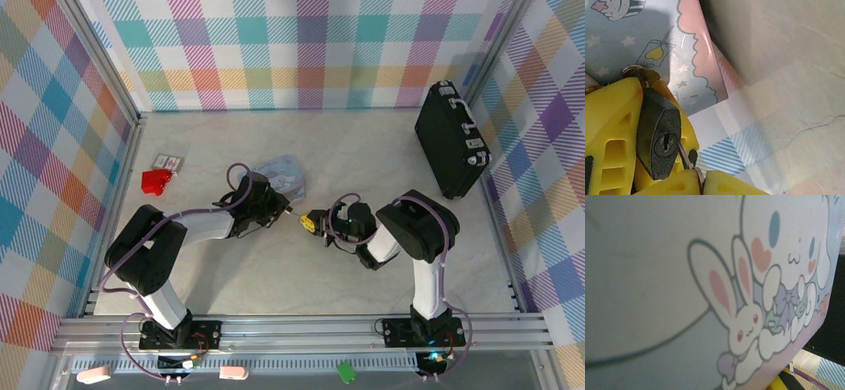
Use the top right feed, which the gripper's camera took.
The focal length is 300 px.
- Given the surface at (759,40) and the key near (687,157), return the one closer to the camera.
[A] the key near (687,157) [B] the surface at (759,40)
- B
- Given the padlock near (659,136) and the surface at (792,20), return the one closer to the camera.
[A] the surface at (792,20) [B] the padlock near (659,136)
- A
- Given the surface at (734,166) and the surface at (728,18), return the one closer to the camera.
[A] the surface at (734,166) [B] the surface at (728,18)
- B
- The key near (687,157) is how far from the padlock near (659,136)?
- 2.3 cm
- Checking: how far is the surface at (601,155) from my camera right now?
[A] 7.0 cm [B] 12.7 cm [C] 23.1 cm
- B
- What's the camera's distance to the surface at (669,155)?
[A] 14.2 cm [B] 8.3 cm
- A
- Depth reading at the surface at (616,179)?
[A] 21.0 cm [B] 13.5 cm
- B
- Distance between the surface at (601,155) and the surface at (728,18) please
[A] 14.1 cm [B] 8.6 cm [C] 23.3 cm
- B
